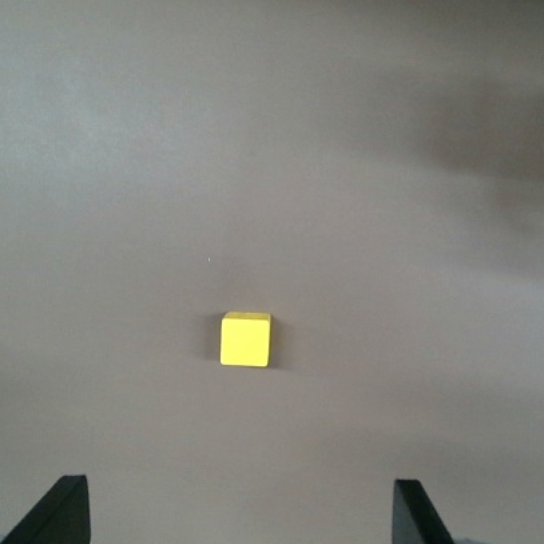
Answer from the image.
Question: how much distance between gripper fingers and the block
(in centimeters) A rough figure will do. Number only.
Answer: 38

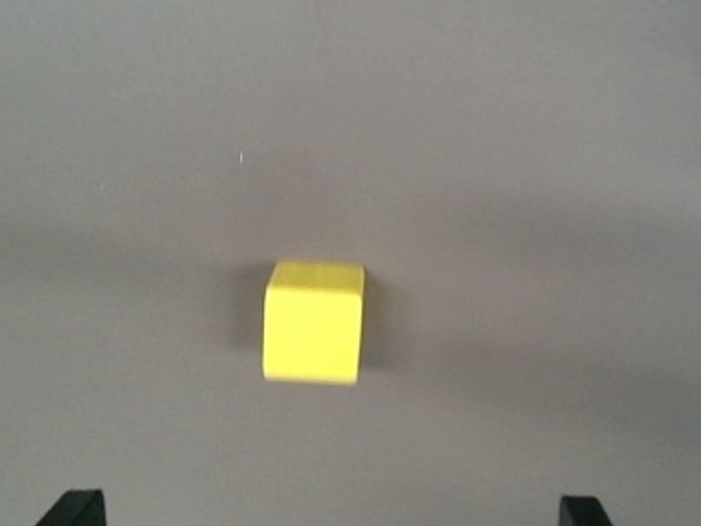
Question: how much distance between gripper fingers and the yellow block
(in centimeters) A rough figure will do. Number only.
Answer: 23

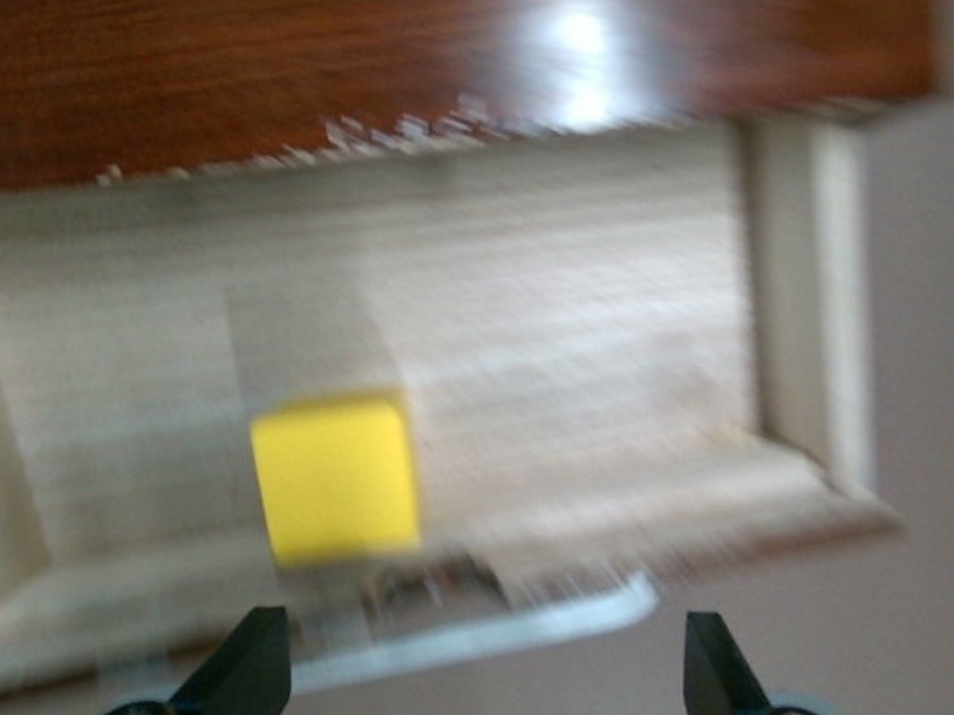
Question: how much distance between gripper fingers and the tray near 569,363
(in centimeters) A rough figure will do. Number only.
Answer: 14

